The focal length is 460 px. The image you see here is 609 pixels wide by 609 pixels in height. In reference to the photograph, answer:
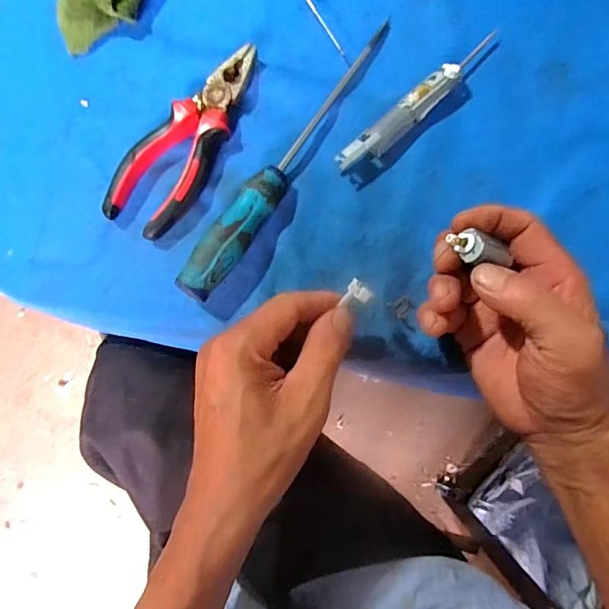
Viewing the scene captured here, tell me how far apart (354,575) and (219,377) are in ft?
0.685

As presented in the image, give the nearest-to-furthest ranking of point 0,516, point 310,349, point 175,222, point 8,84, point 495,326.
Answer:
point 310,349, point 495,326, point 175,222, point 8,84, point 0,516

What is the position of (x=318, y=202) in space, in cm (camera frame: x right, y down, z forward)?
(1.0, -7.5, 33.6)

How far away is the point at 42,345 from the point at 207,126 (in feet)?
2.825

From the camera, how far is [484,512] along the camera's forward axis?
86.6 centimetres

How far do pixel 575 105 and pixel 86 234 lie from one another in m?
0.370

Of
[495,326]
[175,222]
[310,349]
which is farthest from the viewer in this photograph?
[175,222]

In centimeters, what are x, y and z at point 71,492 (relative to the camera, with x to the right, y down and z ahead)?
(-51.5, 41.5, 101.8)

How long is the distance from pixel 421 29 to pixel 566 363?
10.79 inches

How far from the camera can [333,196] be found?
1.102ft

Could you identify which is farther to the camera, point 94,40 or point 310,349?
point 94,40

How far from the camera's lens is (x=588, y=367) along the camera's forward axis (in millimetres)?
227

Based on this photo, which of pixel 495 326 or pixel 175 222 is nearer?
pixel 495 326

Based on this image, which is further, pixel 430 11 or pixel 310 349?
pixel 430 11

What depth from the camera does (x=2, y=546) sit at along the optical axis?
96.0 cm

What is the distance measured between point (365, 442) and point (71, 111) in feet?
2.548

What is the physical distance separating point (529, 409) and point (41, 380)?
1.018m

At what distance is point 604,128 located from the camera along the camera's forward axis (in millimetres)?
325

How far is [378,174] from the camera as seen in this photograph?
33.7 centimetres

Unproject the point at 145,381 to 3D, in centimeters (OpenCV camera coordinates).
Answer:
(-11.8, 5.7, 34.2)

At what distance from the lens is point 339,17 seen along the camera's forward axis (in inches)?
14.08

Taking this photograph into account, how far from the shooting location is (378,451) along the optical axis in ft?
3.042

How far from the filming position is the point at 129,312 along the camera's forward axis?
341 mm
